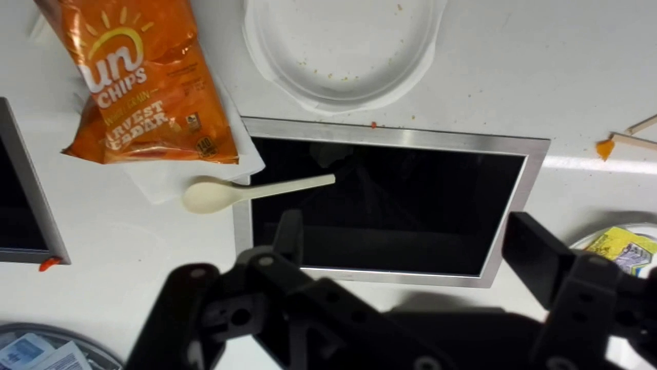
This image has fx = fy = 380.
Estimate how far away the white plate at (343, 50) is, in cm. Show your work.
Actual size ≈ 14.4 cm
Edges: (251, 57), (433, 57)
Size in pixels = 433 − 251 = 182 px
Distance from the camera = focal length × actual size ÷ size in pixels = 380 × 14.4 ÷ 182 = 30.1 cm
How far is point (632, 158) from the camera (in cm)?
34.7
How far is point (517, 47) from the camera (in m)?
0.297
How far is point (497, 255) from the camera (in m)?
0.404
